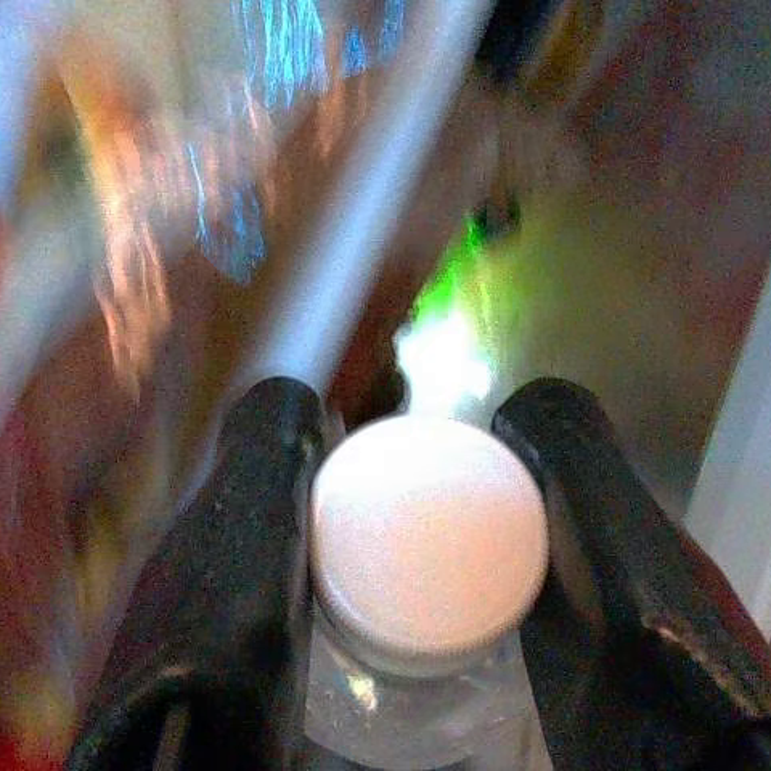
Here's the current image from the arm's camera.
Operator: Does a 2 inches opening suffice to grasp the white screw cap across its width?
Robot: yes
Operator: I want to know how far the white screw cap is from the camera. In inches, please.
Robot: That's 3 inches.
